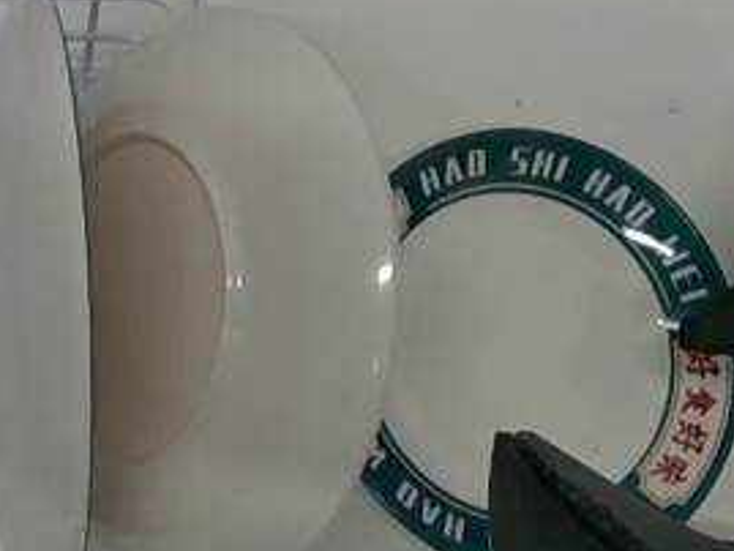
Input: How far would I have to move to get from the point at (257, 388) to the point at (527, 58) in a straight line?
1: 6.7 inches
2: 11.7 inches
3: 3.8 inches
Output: 2: 11.7 inches
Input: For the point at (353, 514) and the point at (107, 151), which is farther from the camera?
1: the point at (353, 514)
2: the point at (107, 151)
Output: 1: the point at (353, 514)
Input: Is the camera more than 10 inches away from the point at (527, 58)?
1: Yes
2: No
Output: 1: Yes
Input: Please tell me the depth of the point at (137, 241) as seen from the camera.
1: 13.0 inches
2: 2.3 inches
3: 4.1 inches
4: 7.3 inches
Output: 1: 13.0 inches
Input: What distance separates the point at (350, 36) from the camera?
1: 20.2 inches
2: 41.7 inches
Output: 1: 20.2 inches
